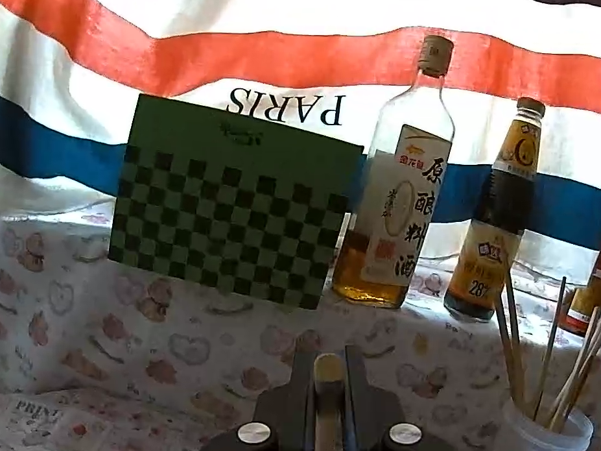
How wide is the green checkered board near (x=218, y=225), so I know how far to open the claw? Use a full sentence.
The estimated width of the green checkered board near (x=218, y=225) is 9.1 cm.

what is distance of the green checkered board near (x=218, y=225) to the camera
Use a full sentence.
From where the picture was taken, the green checkered board near (x=218, y=225) is about 28.5 cm away.

